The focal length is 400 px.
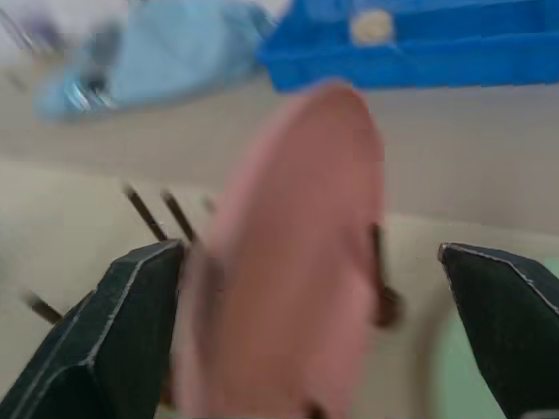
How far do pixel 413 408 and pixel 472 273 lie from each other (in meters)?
0.172

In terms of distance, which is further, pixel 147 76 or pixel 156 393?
pixel 147 76

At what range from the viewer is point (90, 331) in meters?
0.061

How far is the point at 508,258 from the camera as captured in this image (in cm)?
7.6

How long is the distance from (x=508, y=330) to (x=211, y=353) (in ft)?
0.210

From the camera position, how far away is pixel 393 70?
0.447 meters

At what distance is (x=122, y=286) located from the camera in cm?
6.9

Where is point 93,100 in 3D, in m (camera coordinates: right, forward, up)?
(-0.267, 0.566, 0.156)

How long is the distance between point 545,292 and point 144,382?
72 mm

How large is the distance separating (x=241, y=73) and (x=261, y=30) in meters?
0.068

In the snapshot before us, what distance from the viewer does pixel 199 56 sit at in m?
0.558

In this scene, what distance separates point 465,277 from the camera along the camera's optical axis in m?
0.090

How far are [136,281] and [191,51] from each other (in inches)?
22.05

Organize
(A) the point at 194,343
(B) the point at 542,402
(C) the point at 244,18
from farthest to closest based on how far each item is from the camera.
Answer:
(C) the point at 244,18, (A) the point at 194,343, (B) the point at 542,402

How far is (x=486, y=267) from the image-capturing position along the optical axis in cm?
8.1

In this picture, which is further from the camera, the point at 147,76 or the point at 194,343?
the point at 147,76

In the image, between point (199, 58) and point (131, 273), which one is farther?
point (199, 58)

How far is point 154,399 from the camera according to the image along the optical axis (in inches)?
2.95

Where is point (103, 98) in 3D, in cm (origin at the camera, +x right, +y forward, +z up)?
(-25.1, 56.3, 15.8)

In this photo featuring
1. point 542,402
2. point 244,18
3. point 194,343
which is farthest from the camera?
point 244,18

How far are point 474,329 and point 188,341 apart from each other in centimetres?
6.4

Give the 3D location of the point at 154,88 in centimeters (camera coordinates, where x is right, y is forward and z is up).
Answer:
(-17.5, 55.4, 16.9)

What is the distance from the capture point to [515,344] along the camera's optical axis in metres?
0.071
